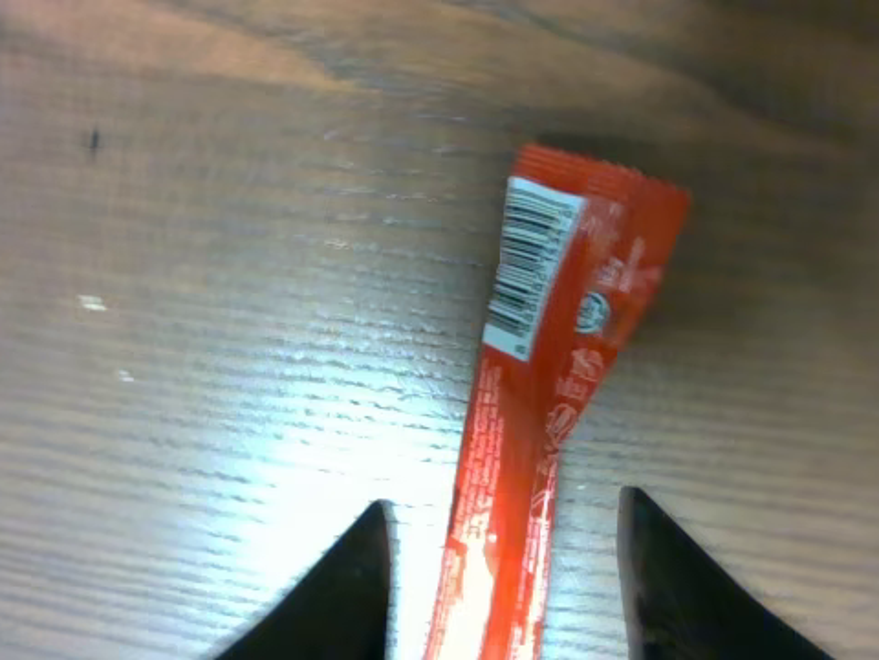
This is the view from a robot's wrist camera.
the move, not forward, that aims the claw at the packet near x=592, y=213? Right 1.7 cm and up 4.6 cm
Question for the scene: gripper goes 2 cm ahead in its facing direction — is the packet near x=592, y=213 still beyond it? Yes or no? Yes
